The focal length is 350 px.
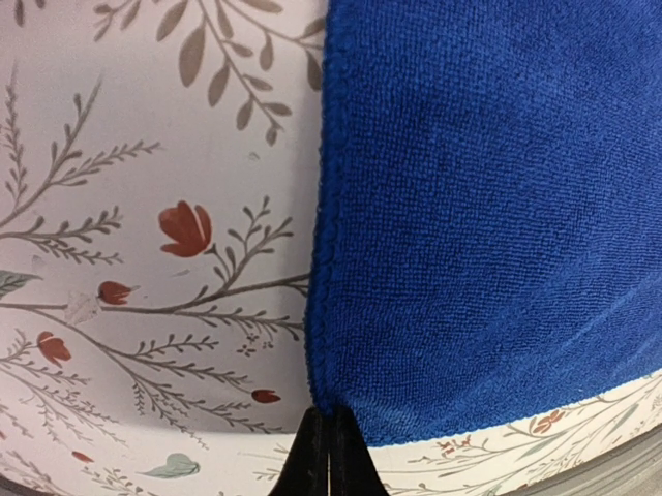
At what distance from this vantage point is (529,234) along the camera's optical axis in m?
0.08

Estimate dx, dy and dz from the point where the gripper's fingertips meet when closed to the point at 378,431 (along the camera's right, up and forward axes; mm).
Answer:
(15, -7, 4)

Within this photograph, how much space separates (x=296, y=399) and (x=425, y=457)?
63mm

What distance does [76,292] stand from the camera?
7.0 cm

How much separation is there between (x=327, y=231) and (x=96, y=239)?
5.1cm

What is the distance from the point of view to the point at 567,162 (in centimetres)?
7.1

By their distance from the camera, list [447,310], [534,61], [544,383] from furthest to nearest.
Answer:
[544,383] > [447,310] > [534,61]

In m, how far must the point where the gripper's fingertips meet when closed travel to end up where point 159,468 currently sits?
0.07

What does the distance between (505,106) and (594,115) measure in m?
0.03

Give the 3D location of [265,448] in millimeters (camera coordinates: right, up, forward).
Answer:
(-20, -65, 97)

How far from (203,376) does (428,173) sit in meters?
0.07

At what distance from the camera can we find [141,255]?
2.70 inches

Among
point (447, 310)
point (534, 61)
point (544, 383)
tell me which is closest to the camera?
point (534, 61)

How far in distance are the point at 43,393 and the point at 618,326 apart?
0.661 feet

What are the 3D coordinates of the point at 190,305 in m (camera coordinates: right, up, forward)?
(-0.031, -0.014, 0.074)

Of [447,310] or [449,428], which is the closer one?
[447,310]

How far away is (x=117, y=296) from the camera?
0.07m

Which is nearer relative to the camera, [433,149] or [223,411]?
[433,149]

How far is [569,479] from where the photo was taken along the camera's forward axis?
16.6cm

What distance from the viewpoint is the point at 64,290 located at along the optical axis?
6.9cm

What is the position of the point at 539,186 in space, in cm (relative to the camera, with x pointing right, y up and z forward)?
(5.0, 1.3, 7.2)

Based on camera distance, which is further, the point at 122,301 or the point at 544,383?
the point at 544,383

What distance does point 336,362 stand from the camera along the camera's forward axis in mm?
84

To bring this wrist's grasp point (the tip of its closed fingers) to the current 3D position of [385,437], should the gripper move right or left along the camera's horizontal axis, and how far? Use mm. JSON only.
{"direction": "right", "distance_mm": 18}

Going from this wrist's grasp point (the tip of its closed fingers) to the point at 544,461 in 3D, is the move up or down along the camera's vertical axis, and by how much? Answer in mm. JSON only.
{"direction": "down", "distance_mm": 64}

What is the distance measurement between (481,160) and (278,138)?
4.2 centimetres

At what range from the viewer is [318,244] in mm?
72
